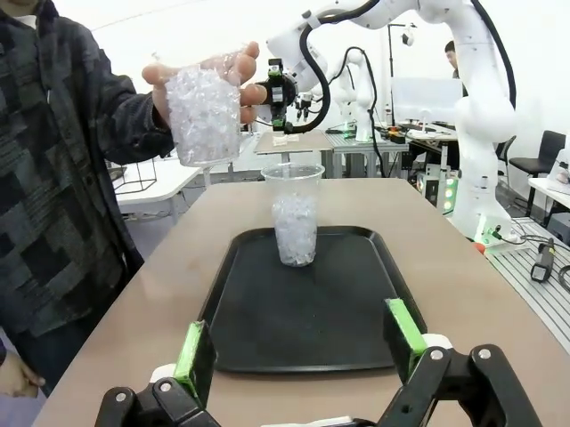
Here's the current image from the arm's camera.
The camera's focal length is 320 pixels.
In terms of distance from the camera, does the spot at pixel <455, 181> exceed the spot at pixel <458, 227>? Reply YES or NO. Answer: YES.
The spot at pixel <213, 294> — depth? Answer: 420mm.
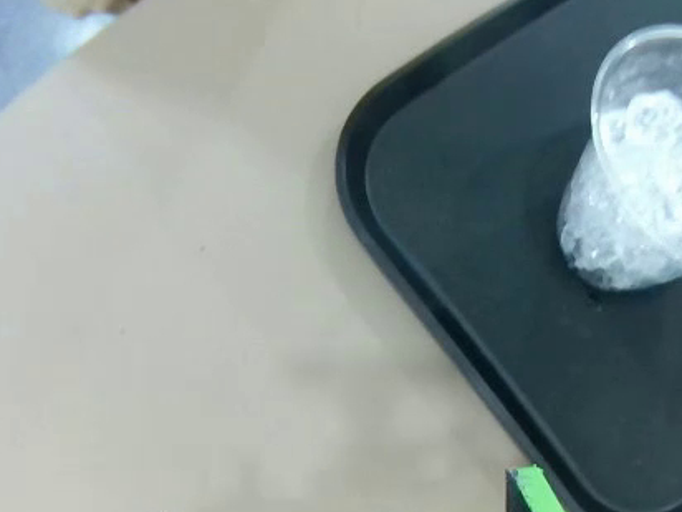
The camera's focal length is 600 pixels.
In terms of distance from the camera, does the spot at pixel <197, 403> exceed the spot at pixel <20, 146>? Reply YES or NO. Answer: NO.
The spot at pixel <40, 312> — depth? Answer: 290mm.
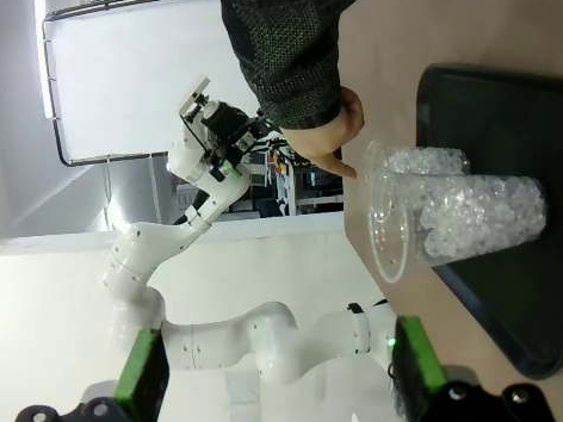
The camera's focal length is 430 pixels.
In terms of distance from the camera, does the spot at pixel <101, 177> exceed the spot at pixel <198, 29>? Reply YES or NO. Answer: YES.
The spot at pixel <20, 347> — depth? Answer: 1905mm.
